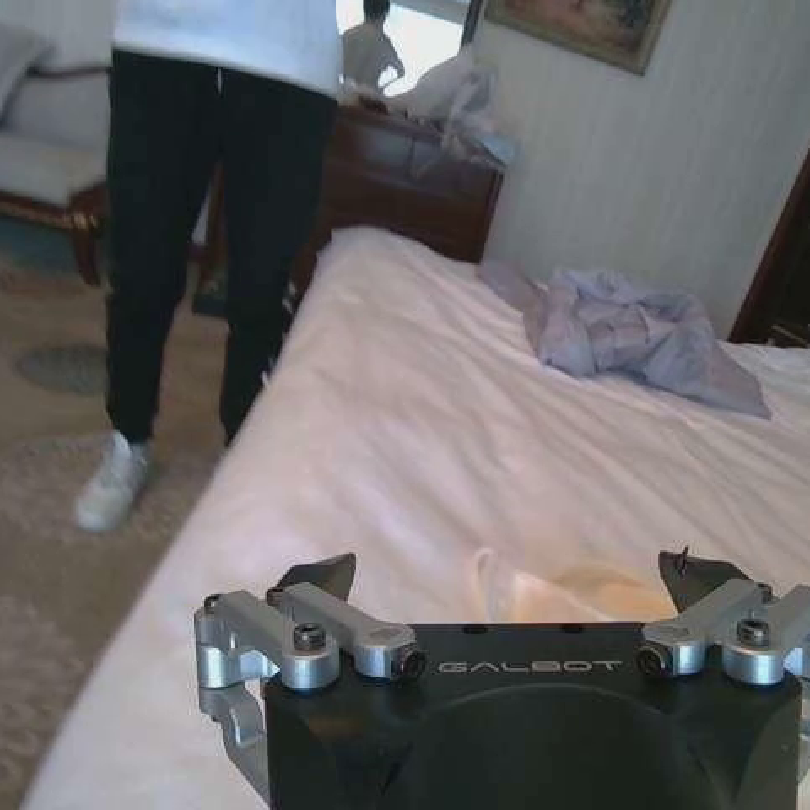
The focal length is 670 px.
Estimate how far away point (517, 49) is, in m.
3.027
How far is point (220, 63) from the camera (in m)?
1.022
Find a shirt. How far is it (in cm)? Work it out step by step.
Location: (286, 41)
Edge pixels: (120, 48), (340, 48)
Apparent size = 340 - 120 = 220 px
Physical size ≈ 33.9 cm
Distance = focal length · physical size / apparent size = 670 · 33.9 / 220 = 103.2 cm
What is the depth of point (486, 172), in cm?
276.1
